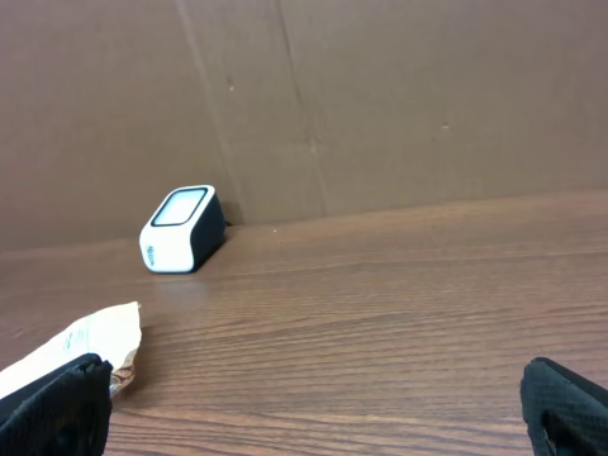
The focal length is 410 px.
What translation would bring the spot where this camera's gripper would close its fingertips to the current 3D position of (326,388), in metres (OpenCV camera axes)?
(0.014, 0.098, 0.245)

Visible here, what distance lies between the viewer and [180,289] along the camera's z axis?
554 millimetres

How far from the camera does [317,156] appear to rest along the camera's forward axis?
24.63 inches

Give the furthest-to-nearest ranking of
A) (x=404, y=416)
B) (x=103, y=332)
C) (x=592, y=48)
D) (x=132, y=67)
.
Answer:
(x=132, y=67), (x=592, y=48), (x=103, y=332), (x=404, y=416)

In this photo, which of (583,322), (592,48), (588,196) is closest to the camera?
(583,322)

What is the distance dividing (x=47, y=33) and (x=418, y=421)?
29.53 inches

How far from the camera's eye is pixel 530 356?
31.6cm

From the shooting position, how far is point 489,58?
503 mm

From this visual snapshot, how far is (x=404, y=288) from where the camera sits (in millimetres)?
438

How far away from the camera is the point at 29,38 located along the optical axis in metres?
0.669

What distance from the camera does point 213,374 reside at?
1.274 ft

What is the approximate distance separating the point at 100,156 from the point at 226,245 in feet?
0.959

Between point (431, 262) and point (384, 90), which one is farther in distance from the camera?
point (384, 90)

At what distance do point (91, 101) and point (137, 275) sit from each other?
0.995 feet

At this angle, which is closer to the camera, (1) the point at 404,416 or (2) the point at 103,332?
(1) the point at 404,416

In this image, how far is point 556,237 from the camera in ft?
1.494

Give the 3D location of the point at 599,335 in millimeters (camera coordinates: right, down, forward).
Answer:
(240, 87, 318)

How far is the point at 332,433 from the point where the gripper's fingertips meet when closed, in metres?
0.236

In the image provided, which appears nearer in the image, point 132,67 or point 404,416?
point 404,416

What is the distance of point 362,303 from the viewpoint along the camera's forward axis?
43.2cm

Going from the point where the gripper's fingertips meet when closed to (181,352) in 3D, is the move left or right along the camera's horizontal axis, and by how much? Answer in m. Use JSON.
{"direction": "left", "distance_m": 0.130}

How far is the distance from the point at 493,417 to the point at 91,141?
0.729m

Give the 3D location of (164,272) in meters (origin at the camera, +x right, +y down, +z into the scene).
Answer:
(-0.201, 0.065, 0.605)

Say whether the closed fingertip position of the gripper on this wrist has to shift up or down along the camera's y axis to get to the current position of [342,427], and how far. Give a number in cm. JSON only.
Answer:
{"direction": "down", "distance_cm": 11.3}

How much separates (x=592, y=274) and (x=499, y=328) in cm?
12.3

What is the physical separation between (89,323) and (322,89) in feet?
1.341

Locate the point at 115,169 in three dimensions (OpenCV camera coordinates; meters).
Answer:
(-0.331, -0.104, 0.741)
